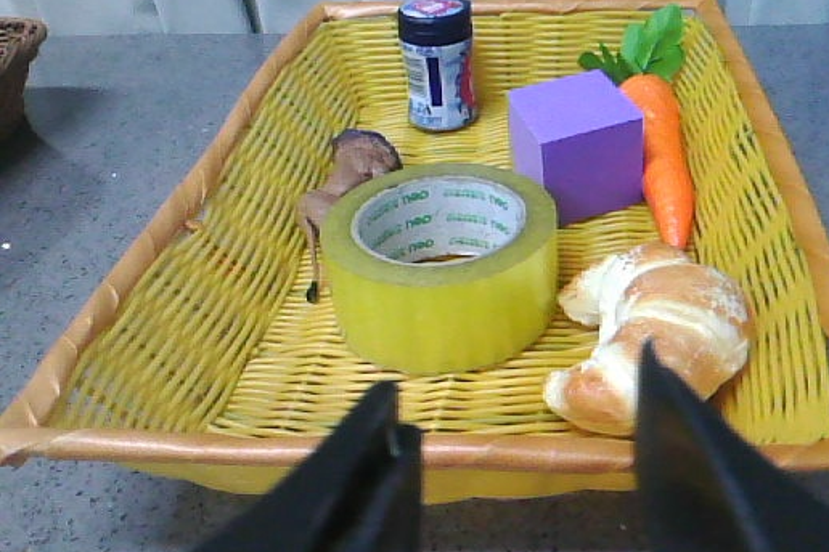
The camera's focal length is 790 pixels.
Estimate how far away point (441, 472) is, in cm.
26.6
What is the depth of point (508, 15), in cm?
55.3
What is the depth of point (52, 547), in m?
0.300
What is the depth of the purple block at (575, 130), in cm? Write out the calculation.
Real size ~ 8.2 cm
Edges: (564, 78), (595, 216)
Apparent size = sqrt((595 - 564)**2 + (216 - 78)**2) = 141 px
Depth = focal length * real size / apparent size = 790 * 8.2 / 141 = 45.9 cm
